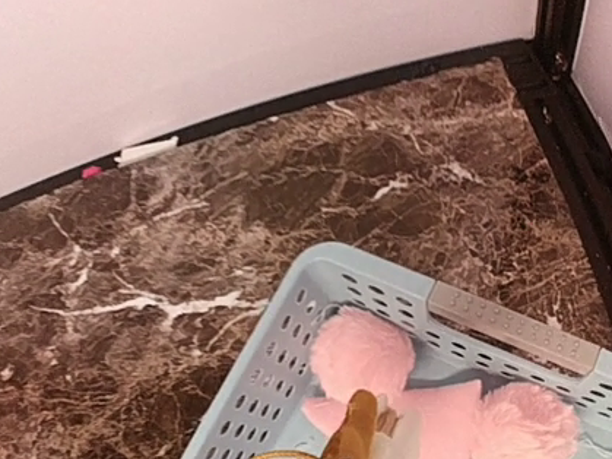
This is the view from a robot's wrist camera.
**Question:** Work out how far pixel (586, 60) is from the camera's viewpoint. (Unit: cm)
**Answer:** Looks like 36 cm.

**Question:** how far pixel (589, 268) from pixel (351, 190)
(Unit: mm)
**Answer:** Just about 168 mm.

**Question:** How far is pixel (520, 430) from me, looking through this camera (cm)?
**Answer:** Approximately 21 cm.

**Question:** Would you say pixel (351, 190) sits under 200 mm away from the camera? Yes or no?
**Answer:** No.

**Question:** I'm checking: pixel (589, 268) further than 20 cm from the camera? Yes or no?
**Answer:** Yes.

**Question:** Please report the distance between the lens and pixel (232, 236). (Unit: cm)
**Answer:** I'd estimate 36 cm.

